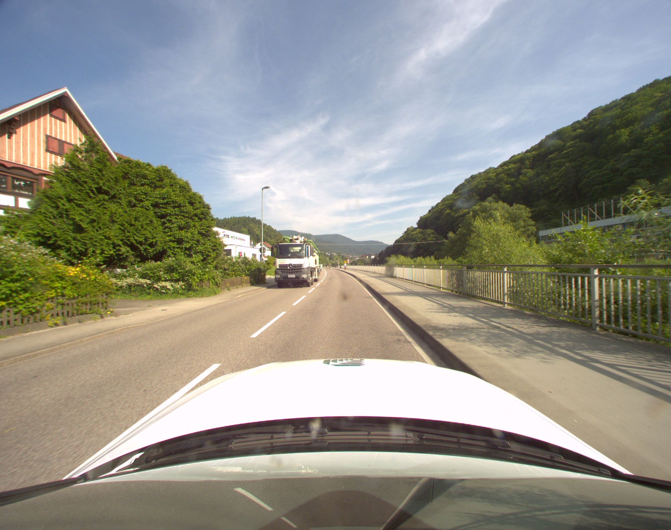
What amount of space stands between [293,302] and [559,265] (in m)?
8.73

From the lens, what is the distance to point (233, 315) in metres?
8.01

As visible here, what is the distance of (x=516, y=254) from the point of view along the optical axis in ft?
26.3

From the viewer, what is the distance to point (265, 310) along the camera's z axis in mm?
8905

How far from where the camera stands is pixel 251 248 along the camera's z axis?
42658 millimetres

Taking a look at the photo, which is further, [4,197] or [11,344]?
[4,197]

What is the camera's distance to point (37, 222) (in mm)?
11269

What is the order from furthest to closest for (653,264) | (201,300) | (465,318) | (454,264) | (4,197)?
(4,197)
(201,300)
(454,264)
(465,318)
(653,264)

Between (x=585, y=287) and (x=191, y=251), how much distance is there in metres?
19.6

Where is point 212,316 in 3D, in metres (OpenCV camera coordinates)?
(-4.02, 1.65, 7.88)

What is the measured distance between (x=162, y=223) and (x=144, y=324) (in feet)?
39.2

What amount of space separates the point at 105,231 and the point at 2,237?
6516mm

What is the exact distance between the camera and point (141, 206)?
15.2m

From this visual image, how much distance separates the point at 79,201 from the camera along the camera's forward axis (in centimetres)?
1254

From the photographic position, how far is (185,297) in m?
12.1

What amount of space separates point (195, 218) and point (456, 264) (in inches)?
667

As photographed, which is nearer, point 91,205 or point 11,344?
point 11,344

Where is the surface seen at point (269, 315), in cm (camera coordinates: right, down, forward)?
(-223, 162, 785)

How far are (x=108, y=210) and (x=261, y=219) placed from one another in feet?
31.9

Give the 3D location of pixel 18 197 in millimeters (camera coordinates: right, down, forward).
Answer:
(-16588, -3374, 12941)

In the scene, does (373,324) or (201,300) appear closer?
(373,324)

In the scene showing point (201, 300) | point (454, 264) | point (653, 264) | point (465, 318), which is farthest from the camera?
point (201, 300)

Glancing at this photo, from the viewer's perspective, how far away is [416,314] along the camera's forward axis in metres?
6.52
